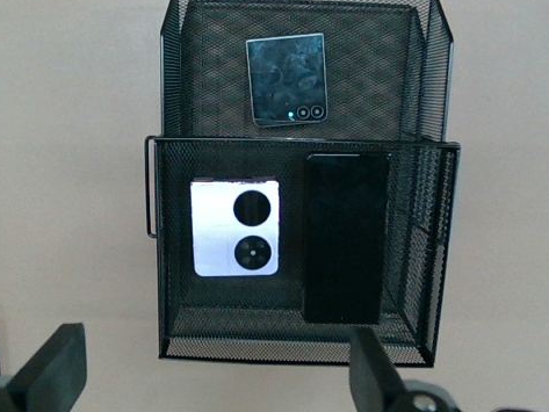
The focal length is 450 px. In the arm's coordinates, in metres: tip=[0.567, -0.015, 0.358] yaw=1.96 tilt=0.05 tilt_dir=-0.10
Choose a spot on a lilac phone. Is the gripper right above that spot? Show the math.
Lilac phone: pixel (236, 228)
Going straight down, the gripper lands at: (241, 202)
Gap right in the image ≈ -0.006 m
Gap up in the image ≈ -0.022 m
Image right, in the arm's axes = (cos(yaw), sin(yaw)) = (cos(1.96), sin(1.96)) = (-0.379, 0.925)
Image up, in the arm's axes = (-sin(yaw), cos(yaw)) = (-0.925, -0.379)
Move = gap right × image right + gap up × image up = -0.006 × (-0.379, 0.925) + (-0.022) × (-0.925, -0.379) = (0.023, 0.003) m
New position = tip + move = (0.567, -0.015) + (0.023, 0.003) = (0.590, -0.012) m
Length of the move = √(0.023² + 0.003²) = 0.023 m
Lined up (within 0.02 m)? 0.023 ≥ 0.02, so no
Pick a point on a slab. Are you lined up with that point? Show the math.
Slab: pixel (346, 237)
Going straight down, the gripper lands at: (241, 202)
Gap right in the image ≈ 0.092 m
Gap up in the image ≈ -0.036 m
Image right, in the arm's axes = (cos(yaw), sin(yaw)) = (cos(1.96), sin(1.96)) = (-0.379, 0.925)
Image up, in the arm's axes = (-sin(yaw), cos(yaw)) = (-0.925, -0.379)
Move = gap right × image right + gap up × image up = 0.092 × (-0.379, 0.925) + (-0.036) × (-0.925, -0.379) = (-0.002, 0.099) m
New position = tip + move = (0.567, -0.015) + (-0.002, 0.099) = (0.565, 0.084) m
Length of the move = √((-0.002)² + 0.099²) = 0.099 m
Lined up (within 0.02 m)? 0.099 ≥ 0.02, so no
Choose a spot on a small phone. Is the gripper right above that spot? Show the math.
Small phone: pixel (286, 80)
Going straight down, the gripper lands at: (241, 202)
Gap right in the image ≈ 0.040 m
Gap up in the image ≈ 0.103 m
Image right, in the arm's axes = (cos(yaw), sin(yaw)) = (cos(1.96), sin(1.96)) = (-0.379, 0.925)
Image up, in the arm's axes = (-sin(yaw), cos(yaw)) = (-0.925, -0.379)
Move = gap right × image right + gap up × image up = 0.040 × (-0.379, 0.925) + 0.103 × (-0.925, -0.379) = (-0.110, -0.002) m
New position = tip + move = (0.567, -0.015) + (-0.110, -0.002) = (0.457, -0.017) m
Length of the move = √((-0.110)² + (-0.002)²) = 0.110 m
Lined up (within 0.02 m)? 0.110 ≥ 0.02, so no
